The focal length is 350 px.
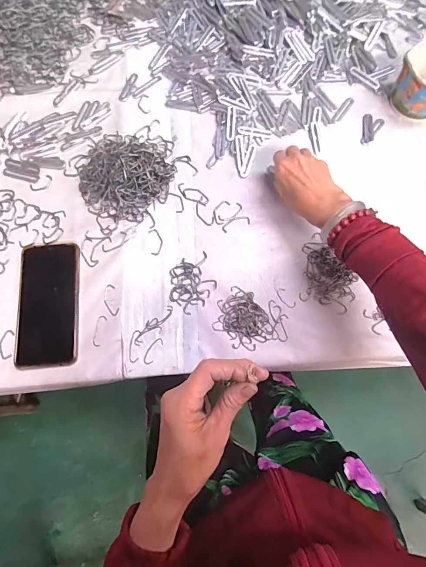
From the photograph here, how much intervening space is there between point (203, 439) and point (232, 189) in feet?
1.212

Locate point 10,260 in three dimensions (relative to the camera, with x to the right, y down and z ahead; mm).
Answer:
(-287, -32, 490)

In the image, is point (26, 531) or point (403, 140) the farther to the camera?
point (26, 531)

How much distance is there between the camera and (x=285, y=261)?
496mm

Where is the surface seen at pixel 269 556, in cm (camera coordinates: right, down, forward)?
(5.8, 28.2, 35.6)

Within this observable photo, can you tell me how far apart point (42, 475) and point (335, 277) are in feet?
3.874

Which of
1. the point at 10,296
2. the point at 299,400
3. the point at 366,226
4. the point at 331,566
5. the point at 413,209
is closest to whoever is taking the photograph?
the point at 331,566

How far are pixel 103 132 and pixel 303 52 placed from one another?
1.184 feet

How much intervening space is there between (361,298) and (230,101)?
0.370 metres

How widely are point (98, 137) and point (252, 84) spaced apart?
267mm

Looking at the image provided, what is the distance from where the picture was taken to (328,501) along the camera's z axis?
394 mm

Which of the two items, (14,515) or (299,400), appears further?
(14,515)

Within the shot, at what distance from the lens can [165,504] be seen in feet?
0.889

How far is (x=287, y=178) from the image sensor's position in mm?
446

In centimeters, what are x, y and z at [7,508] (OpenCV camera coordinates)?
(-67.9, 74.2, 113.9)

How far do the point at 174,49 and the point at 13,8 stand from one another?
297mm

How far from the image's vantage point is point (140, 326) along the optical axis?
0.467 m

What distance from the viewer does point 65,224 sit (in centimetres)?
50.7

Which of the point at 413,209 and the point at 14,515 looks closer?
the point at 413,209

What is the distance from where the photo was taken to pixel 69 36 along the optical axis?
0.604 m

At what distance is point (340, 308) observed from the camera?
0.480 meters

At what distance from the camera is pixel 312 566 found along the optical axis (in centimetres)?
24.5

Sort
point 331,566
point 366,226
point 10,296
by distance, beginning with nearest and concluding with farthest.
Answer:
1. point 331,566
2. point 366,226
3. point 10,296
